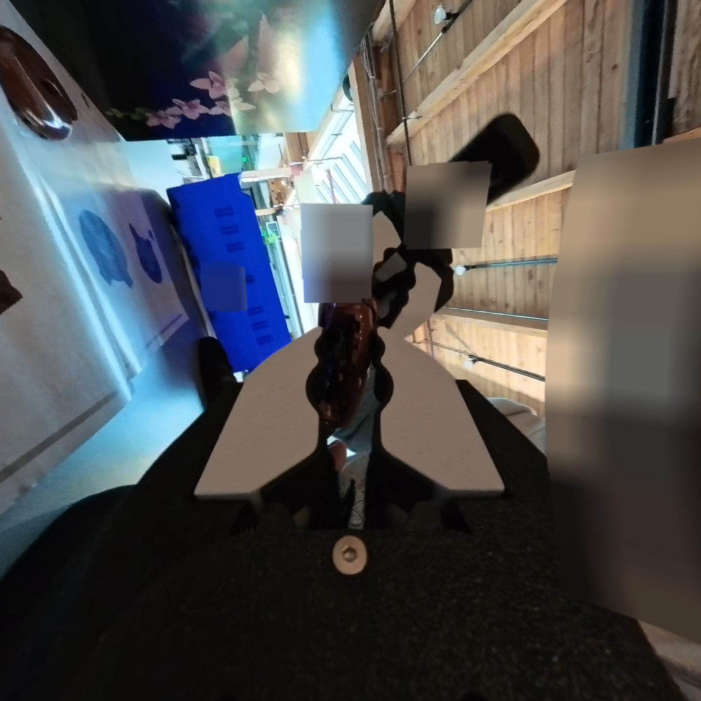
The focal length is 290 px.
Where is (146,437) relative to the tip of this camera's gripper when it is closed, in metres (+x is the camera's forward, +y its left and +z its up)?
(0.003, 0.102, -0.052)

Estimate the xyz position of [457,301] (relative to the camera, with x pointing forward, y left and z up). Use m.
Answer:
(3.893, -1.419, 0.655)

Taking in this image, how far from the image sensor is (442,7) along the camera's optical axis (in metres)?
2.837

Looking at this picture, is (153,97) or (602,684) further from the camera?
(153,97)

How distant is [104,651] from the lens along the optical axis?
0.040 metres

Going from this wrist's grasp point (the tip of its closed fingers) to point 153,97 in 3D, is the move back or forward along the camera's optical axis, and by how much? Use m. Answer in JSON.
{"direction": "forward", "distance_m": 0.075}

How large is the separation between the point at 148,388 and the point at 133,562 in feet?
0.451

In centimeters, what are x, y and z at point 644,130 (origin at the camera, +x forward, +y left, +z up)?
(167.2, -167.0, 124.8)

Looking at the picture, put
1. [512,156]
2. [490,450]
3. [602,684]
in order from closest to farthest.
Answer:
[602,684]
[490,450]
[512,156]

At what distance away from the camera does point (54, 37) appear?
15.9 cm

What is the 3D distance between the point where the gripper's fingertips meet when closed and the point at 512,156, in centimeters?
16.6

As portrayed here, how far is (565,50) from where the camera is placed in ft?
7.155

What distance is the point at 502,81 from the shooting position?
265.5cm

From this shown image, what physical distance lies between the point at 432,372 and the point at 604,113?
3106 mm

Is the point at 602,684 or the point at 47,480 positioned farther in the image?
the point at 47,480

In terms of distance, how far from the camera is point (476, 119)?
117.22 inches

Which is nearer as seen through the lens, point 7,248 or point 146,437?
point 7,248

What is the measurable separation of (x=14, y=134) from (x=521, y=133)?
248 mm

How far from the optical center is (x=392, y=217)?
214 millimetres

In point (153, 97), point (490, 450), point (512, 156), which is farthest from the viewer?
point (153, 97)

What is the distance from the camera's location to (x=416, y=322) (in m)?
0.180

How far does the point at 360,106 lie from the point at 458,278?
2548 mm

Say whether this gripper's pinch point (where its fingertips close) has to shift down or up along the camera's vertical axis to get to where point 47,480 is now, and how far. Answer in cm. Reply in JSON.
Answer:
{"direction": "down", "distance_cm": 4.5}

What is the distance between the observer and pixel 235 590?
0.150ft

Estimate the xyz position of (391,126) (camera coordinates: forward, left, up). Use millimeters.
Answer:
(4004, -559, 3055)

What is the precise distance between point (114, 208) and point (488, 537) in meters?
0.264

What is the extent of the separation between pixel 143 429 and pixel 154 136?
0.280 meters
